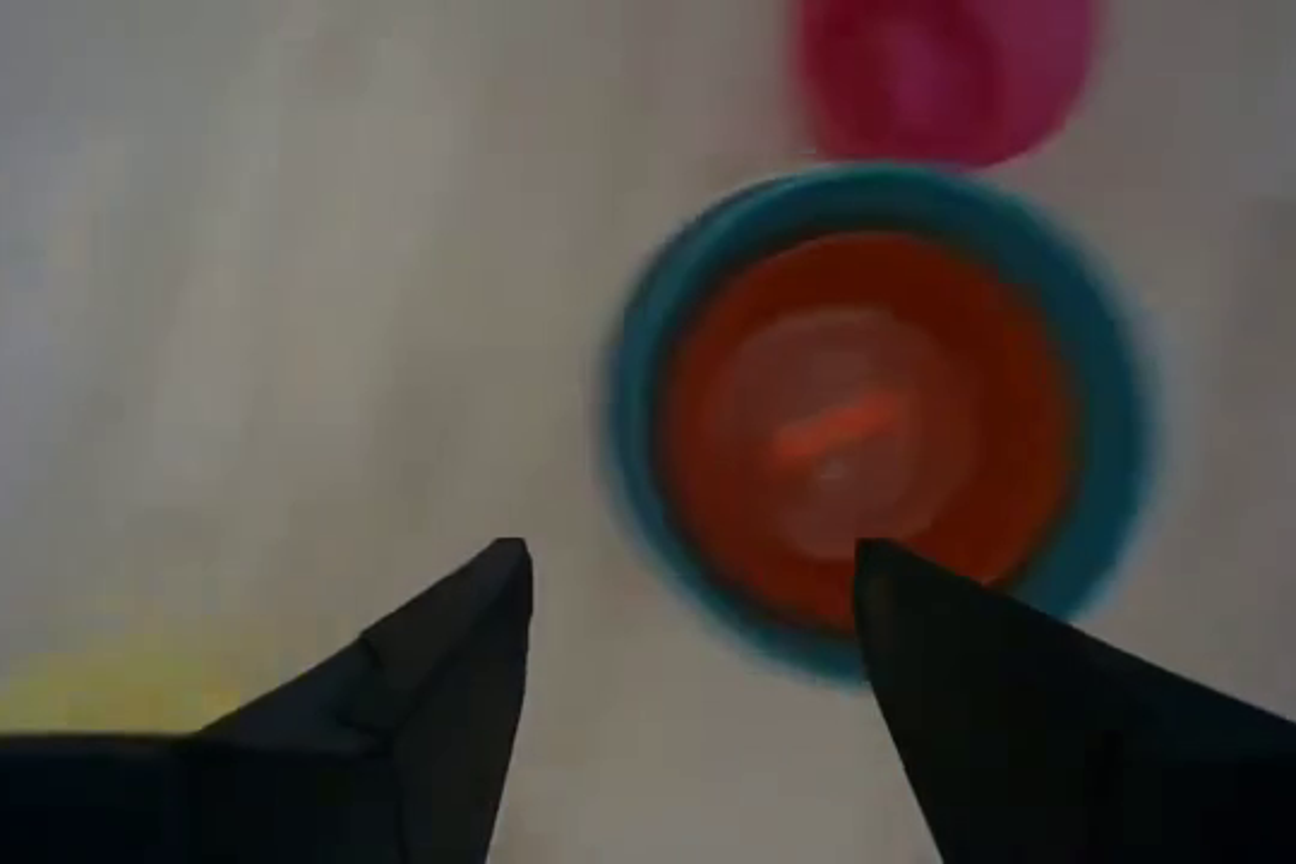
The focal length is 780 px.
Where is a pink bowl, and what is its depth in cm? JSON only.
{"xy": [942, 80], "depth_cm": 33.6}
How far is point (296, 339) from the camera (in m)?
0.326
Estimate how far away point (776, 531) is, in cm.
26.9
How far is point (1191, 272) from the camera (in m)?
0.335
